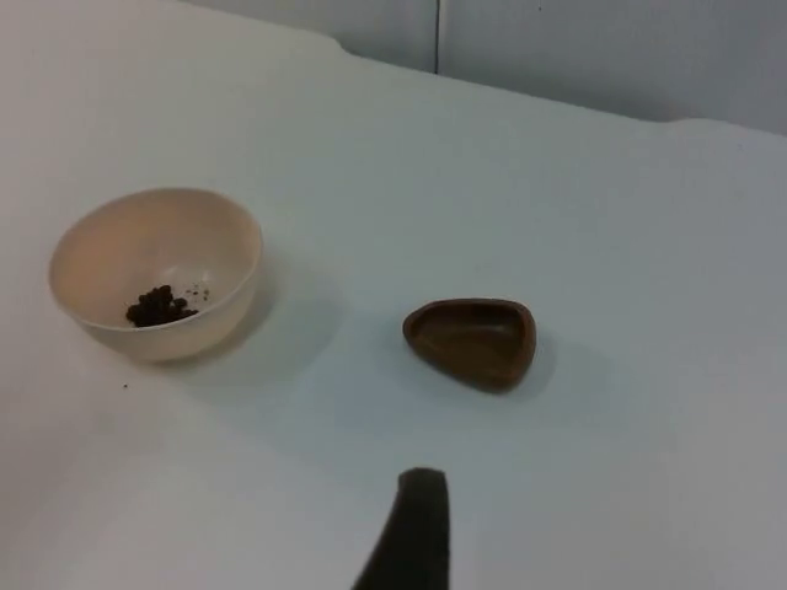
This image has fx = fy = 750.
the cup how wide approx. 8.8 centimeters
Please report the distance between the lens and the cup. approx. 54.1 centimeters
